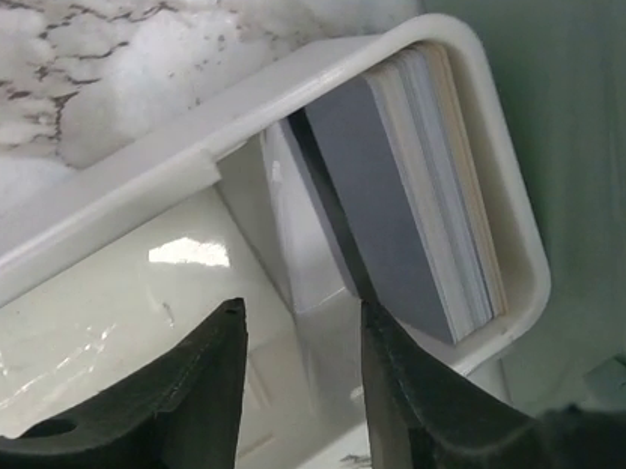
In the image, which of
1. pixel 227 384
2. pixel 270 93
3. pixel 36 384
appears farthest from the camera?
pixel 36 384

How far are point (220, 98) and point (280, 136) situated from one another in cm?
2.5

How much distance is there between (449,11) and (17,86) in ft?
0.410

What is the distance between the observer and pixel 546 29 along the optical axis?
0.130m

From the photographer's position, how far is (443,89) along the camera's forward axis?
143mm

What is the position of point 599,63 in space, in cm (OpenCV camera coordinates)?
(5.7, -3.4, 11.4)

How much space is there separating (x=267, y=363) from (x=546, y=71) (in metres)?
0.126

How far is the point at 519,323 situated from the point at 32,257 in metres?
0.132

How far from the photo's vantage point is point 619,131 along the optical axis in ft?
0.379

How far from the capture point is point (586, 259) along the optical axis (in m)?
0.153

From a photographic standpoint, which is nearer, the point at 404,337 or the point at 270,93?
the point at 404,337

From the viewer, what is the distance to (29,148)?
0.169m

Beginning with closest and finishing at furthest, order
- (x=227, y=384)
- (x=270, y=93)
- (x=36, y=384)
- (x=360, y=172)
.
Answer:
(x=227, y=384), (x=270, y=93), (x=360, y=172), (x=36, y=384)

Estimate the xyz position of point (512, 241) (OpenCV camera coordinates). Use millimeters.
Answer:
(56, 2, 165)

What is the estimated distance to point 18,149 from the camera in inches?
6.61

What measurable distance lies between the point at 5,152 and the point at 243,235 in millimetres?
74

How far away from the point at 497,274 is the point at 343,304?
62 millimetres

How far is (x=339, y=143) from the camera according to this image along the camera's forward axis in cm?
16.5

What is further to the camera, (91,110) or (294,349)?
(294,349)

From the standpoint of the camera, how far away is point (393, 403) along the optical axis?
0.084 metres

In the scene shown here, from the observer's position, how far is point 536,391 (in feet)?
0.729

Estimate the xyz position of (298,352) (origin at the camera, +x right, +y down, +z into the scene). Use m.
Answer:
(-0.005, 0.040, 0.200)
